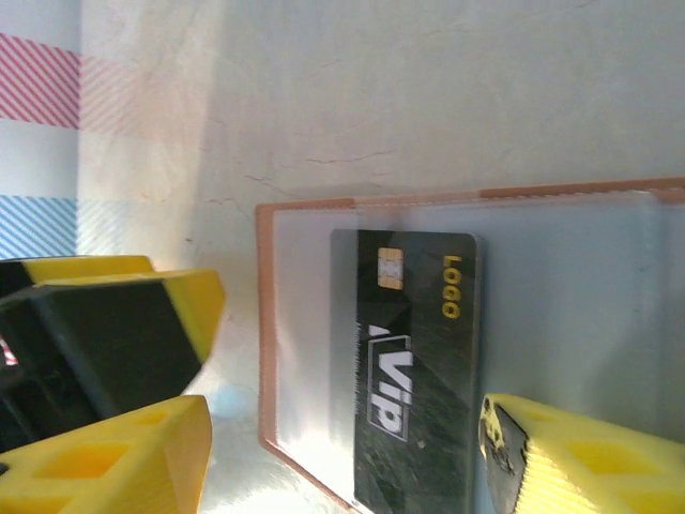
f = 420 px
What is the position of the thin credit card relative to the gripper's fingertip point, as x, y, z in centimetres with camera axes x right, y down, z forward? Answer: [2.0, -3.0, 2.0]
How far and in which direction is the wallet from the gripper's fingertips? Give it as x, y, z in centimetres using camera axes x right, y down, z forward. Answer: [5.2, -1.8, -0.2]
